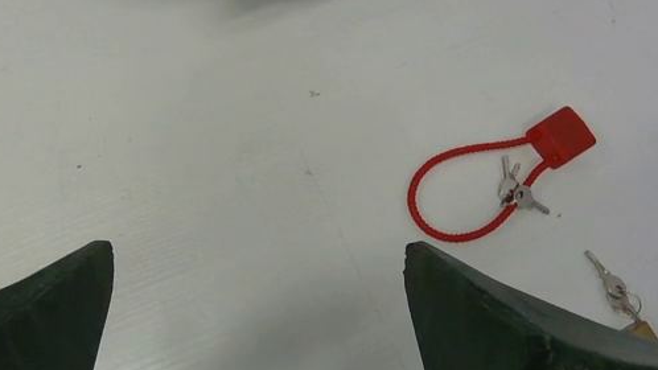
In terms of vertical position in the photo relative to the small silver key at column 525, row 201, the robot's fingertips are further down.
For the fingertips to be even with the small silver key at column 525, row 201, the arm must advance 5.5 inches.
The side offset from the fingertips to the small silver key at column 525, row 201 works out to 7.1 inches to the right.
